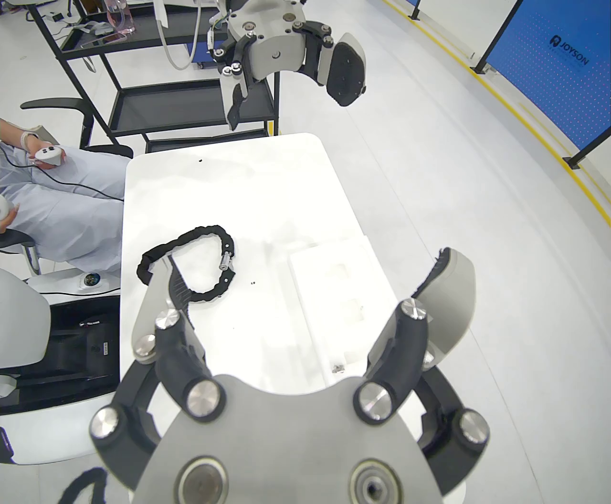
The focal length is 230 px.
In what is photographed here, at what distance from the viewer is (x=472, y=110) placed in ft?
6.619

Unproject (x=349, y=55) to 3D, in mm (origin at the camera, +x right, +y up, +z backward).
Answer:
(45, 164, -189)

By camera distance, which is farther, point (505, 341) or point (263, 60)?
point (505, 341)

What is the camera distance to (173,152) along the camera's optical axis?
678mm

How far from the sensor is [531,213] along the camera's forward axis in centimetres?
151.1

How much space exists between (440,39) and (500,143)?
1848 millimetres

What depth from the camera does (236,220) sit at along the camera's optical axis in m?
0.598

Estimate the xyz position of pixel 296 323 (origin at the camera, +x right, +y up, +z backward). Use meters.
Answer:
(-0.003, -0.176, -0.501)

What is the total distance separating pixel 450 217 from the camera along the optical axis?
4.668 feet

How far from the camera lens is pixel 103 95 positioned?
1730 mm

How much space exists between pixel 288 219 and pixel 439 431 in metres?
0.564

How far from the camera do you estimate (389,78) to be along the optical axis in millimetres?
2122

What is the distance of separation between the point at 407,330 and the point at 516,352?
1582 millimetres

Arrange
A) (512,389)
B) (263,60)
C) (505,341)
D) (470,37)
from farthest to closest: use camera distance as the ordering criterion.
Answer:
(470,37)
(505,341)
(512,389)
(263,60)

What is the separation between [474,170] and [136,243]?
213.9 centimetres

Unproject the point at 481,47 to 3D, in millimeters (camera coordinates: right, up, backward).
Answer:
(1996, 2113, -2177)

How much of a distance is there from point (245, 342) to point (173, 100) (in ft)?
3.980

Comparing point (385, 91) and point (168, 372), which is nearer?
point (168, 372)

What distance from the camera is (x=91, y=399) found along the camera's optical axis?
0.596m

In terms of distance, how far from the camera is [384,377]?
6.5cm

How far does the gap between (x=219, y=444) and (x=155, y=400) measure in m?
0.507

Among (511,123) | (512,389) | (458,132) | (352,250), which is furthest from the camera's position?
(511,123)

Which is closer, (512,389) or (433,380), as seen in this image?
(433,380)
